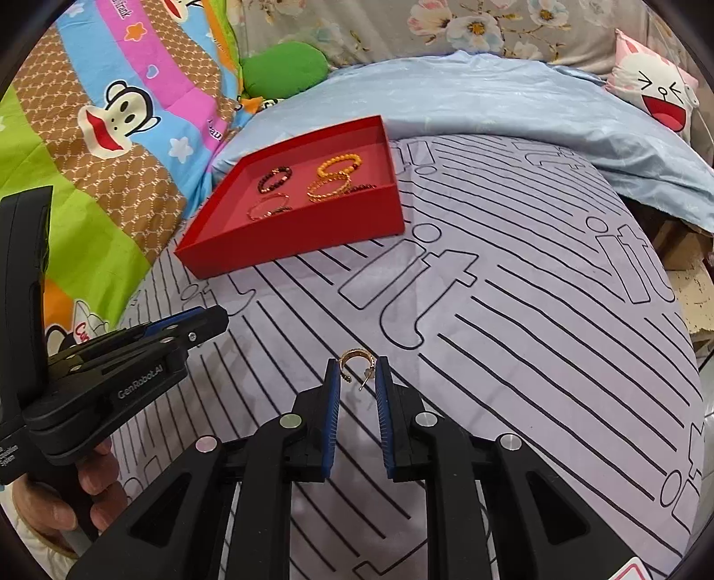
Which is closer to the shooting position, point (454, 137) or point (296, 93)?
point (454, 137)

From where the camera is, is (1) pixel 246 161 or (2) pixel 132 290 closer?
(2) pixel 132 290

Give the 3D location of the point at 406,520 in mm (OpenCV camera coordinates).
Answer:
(26, 117, 112)

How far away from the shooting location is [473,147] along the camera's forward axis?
312mm

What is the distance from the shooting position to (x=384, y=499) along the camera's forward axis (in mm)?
122

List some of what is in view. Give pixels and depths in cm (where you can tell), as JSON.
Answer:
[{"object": "tray", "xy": [294, 237], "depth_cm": 24.0}, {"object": "cartoon quilt", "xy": [103, 134]}, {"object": "lilac bedspread", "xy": [513, 312], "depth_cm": 16.5}]

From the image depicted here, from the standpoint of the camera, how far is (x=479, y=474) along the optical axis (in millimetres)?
64

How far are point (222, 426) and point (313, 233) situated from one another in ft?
0.579

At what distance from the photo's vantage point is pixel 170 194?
0.396m

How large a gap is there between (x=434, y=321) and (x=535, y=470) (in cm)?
13.1

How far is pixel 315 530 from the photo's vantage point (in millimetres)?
117

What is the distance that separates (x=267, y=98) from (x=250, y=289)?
0.919 metres

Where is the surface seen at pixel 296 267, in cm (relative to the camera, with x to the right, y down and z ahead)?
(-5.7, -3.0, 24.8)

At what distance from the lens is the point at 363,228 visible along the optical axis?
0.764 feet

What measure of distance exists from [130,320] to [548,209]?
51.8 centimetres

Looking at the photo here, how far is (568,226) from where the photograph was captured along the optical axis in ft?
0.632

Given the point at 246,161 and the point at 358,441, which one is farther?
the point at 246,161

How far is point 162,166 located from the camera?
1.223ft
